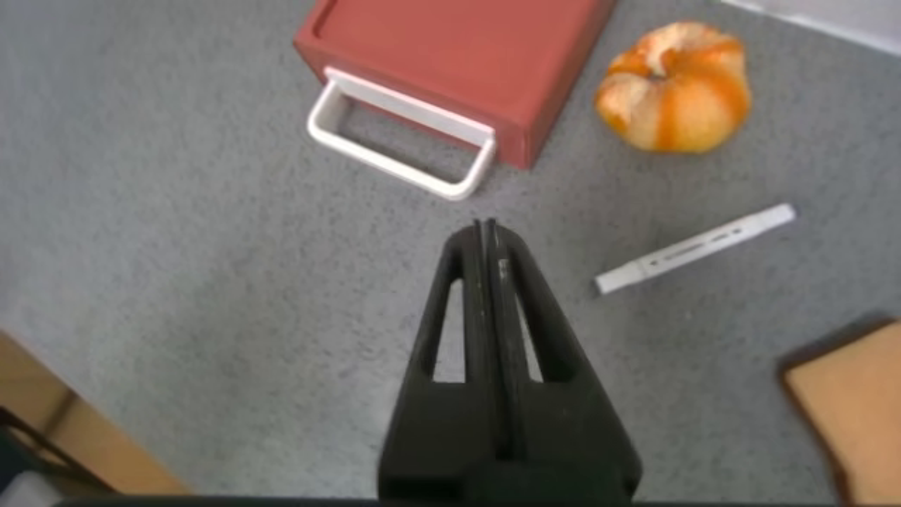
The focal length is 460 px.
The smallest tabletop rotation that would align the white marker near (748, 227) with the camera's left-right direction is 20 degrees.
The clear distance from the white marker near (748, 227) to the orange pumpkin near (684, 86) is 2.1 inches.
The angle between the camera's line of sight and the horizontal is 72 degrees.
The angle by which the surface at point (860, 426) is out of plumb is 89 degrees.
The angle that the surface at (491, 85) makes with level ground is 4 degrees.
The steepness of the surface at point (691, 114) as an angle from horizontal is 32 degrees.
